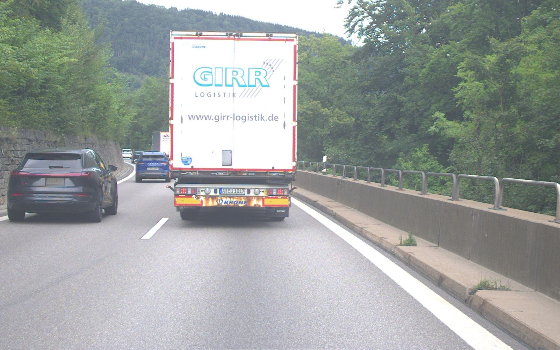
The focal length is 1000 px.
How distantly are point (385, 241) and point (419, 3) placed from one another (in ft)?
135

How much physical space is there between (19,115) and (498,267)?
863 inches

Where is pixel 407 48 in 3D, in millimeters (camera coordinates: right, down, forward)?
(7439, -7028, 57537)

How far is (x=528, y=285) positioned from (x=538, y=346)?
287 cm

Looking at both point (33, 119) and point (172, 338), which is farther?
point (33, 119)

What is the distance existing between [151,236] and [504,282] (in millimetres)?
8697

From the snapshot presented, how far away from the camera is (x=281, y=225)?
21.5 meters

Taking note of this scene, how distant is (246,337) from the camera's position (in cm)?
844

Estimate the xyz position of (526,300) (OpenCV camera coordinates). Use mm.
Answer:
(2421, 1251, 9726)

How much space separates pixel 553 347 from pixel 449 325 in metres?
1.64

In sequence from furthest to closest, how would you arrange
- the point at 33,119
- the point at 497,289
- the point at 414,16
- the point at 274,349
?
the point at 414,16, the point at 33,119, the point at 497,289, the point at 274,349

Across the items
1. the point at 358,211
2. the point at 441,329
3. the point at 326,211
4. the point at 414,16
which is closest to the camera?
the point at 441,329

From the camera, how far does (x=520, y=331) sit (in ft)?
27.4

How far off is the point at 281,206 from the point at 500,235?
796cm

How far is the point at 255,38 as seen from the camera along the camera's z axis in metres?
19.2

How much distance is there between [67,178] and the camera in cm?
1987

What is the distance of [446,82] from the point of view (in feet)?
175

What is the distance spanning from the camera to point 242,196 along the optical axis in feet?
64.6

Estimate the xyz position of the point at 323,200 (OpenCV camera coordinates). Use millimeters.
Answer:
(1371, 873, 30253)

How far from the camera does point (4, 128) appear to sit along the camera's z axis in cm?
2846

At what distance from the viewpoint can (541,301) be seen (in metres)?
9.72

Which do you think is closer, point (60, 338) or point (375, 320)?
point (60, 338)

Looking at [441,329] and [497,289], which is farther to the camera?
[497,289]
